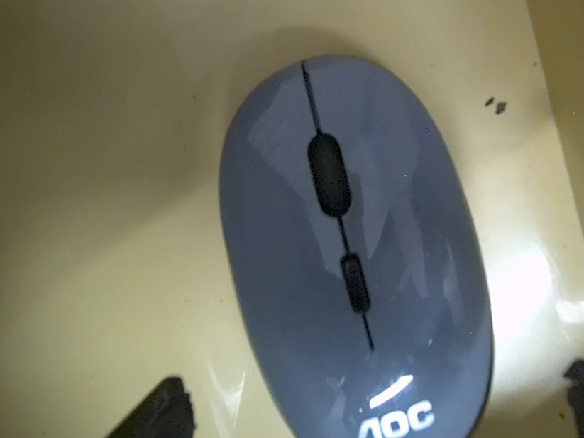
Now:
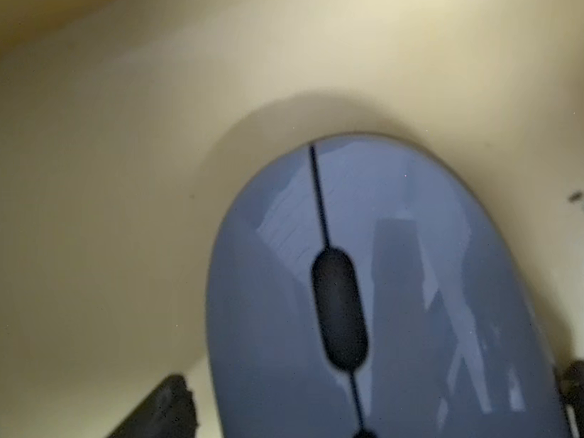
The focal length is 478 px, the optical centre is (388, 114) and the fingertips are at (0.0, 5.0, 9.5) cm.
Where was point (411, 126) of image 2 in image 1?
[377, 50]
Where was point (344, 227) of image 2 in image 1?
[336, 117]
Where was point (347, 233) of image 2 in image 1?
[338, 121]
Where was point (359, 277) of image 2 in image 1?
[346, 152]
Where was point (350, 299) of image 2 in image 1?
[338, 168]
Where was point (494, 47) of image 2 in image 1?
out of view
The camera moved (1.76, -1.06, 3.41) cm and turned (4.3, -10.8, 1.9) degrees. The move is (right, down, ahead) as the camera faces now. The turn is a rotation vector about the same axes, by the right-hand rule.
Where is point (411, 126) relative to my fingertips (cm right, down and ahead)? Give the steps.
Match in image 1: (377, 50)
Lens distortion: small
With the camera's turn undone = (377, 50) rotated by (-4.3, 10.8, -1.9) degrees = (466, 85)
Shift in x = 466 - 411 = 55 px
Pixels from centre = 466 - 388 = 78 px
Depth = (focal length × move right - pixels from centre × move ahead) / shift = (478 × 1.76 - 78 × 3.41) / 55 = (841.28 - 265.98) / 55 = 575.3 / 55 = 10.5 cm
Right of the camera = (x - centre x) × depth / focal length = (411 - 388) × 10.5 / 478 = 0.5 cm
Down from the camera = (y - centre y) × depth / focal length = (126 - 114) × 10.5 / 478 = 0.3 cm
Offset = (right, down, depth) - fingertips = (0.5, 0.3, 10.5) - (0.0, 5.0, 9.5) = (0.5, -4.7, 1.0) cm
Between the fingers? no
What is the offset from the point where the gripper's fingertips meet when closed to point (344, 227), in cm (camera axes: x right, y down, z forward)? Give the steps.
Match in image 1: (336, 117)
Lens distortion: small
With the camera's turn undone = (336, 117) rotated by (-4.3, 10.8, -1.9) degrees = (427, 153)
Shift in x = 427 - 344 = 83 px
Pixels from centre = 427 - 388 = 39 px
Depth = (focal length × move right - pixels from centre × move ahead) / shift = (478 × 1.76 - 39 × 3.41) / 83 = (841.28 - 132.99) / 83 = 708.29 / 83 = 8.5 cm
Right of the camera = (x - centre x) × depth / focal length = (344 - 388) × 8.5 / 478 = -0.8 cm
Down from the camera = (y - centre y) × depth / focal length = (227 - 114) × 8.5 / 478 = 2.0 cm
Offset = (right, down, depth) - fingertips = (-0.8, 2.0, 8.5) - (0.0, 5.0, 9.5) = (-0.8, -3.0, -1.0) cm
Between the fingers? no
